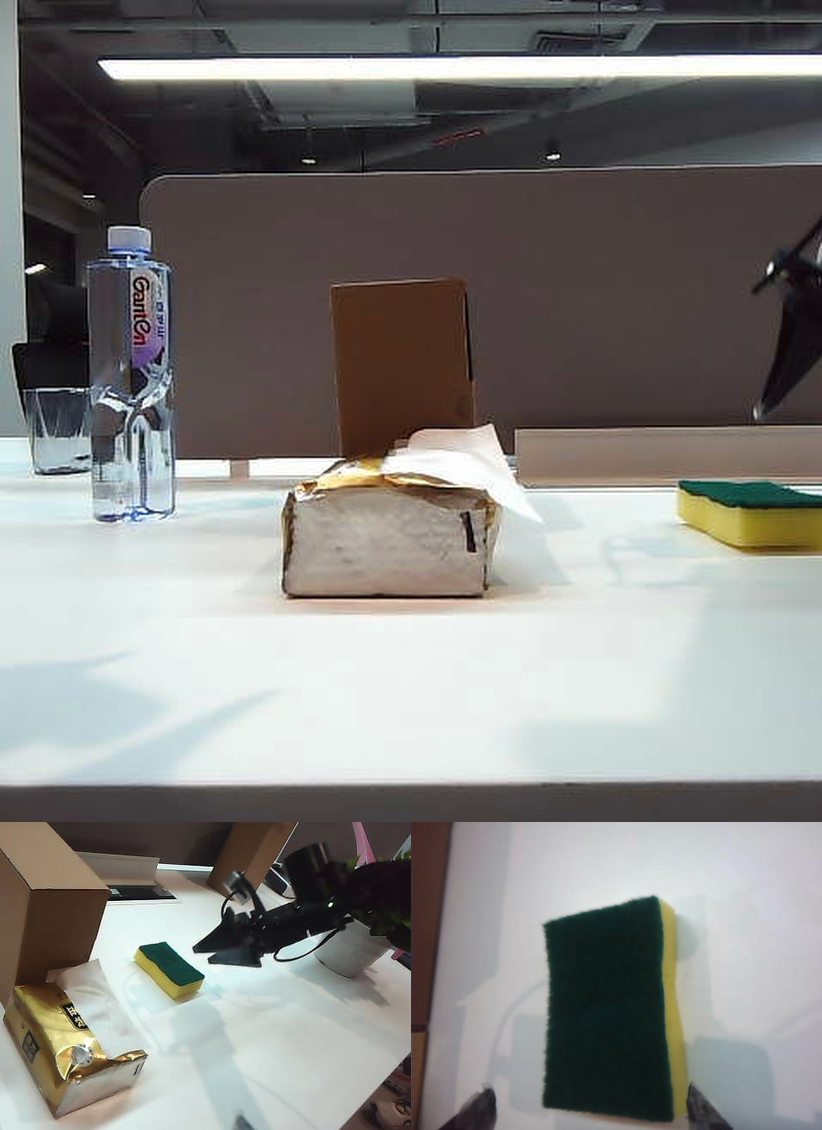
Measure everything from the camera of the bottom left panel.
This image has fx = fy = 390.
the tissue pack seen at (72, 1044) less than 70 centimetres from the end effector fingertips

Yes

